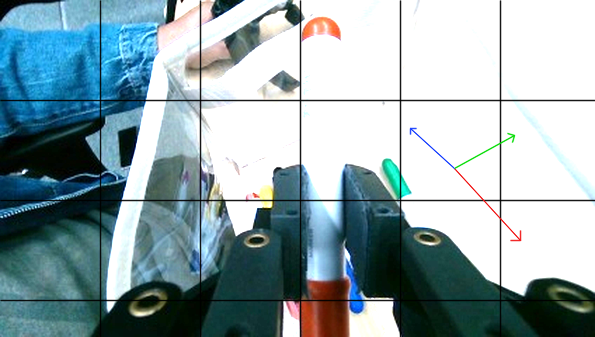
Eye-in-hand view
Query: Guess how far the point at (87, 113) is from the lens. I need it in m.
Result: 0.38
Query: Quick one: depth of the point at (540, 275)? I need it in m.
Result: 0.29
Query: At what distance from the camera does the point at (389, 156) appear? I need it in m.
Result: 0.35
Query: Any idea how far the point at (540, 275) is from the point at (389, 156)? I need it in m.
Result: 0.18
